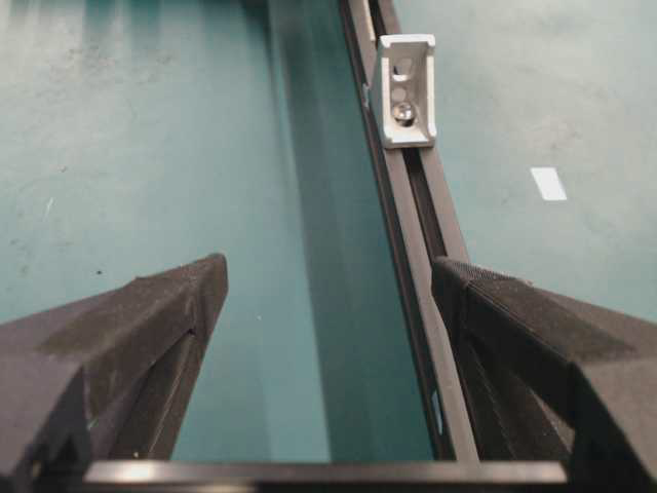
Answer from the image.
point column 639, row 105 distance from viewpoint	31.2 centimetres
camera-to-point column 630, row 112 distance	30.8 centimetres
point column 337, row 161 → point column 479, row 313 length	15.5 centimetres
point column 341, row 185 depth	26.8 centimetres
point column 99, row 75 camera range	29.6 centimetres
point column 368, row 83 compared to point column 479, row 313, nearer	Point column 479, row 313
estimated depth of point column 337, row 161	27.6 centimetres
